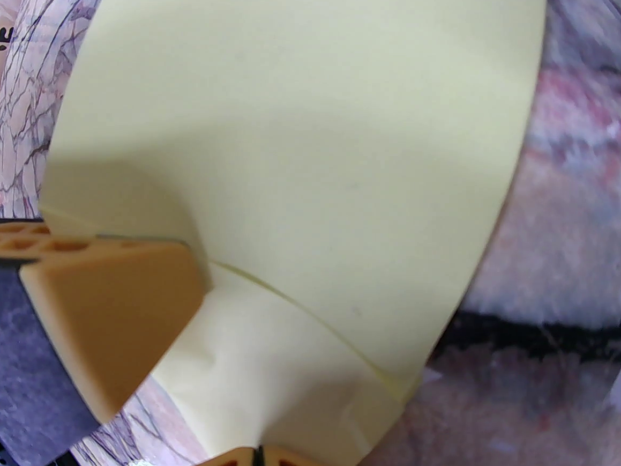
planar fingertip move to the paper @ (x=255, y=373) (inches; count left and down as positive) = [+0.2, -0.7]
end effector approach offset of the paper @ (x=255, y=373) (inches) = 0.3
